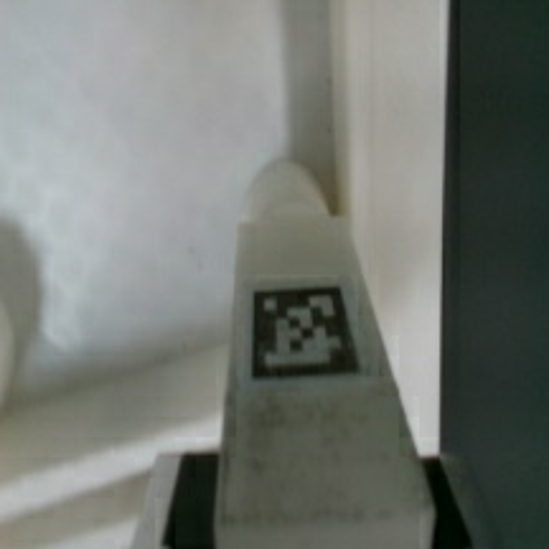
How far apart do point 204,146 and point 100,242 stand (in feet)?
0.136

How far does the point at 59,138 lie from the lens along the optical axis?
0.433 ft

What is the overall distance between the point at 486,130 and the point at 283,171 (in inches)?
2.93

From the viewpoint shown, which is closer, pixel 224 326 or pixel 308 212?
pixel 308 212

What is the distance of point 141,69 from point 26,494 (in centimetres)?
8.9

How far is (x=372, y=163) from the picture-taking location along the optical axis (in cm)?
11.4

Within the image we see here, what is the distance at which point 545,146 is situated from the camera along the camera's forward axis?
0.146 metres

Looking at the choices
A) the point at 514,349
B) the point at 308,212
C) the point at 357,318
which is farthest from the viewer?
the point at 514,349

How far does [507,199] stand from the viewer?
150 millimetres

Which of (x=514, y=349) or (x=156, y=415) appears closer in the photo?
(x=156, y=415)

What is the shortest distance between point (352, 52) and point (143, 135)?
69 mm

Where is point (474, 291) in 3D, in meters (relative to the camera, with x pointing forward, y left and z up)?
(0.159, -0.079, -0.004)

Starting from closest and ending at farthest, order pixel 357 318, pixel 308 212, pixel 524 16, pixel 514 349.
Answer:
pixel 357 318 → pixel 308 212 → pixel 524 16 → pixel 514 349

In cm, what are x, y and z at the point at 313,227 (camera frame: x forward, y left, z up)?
(10.4, -1.0, 0.7)

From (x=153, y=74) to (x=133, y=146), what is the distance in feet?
0.050

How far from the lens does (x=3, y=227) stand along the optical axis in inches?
5.39

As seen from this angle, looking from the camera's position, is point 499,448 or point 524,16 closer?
point 524,16

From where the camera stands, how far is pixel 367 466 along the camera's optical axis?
0.060m

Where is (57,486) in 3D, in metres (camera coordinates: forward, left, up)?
(0.138, 0.074, -0.040)

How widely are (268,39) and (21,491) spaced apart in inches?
4.67

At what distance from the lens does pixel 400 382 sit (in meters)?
0.132

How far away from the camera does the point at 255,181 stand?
138 millimetres

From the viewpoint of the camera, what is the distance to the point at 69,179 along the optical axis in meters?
0.135
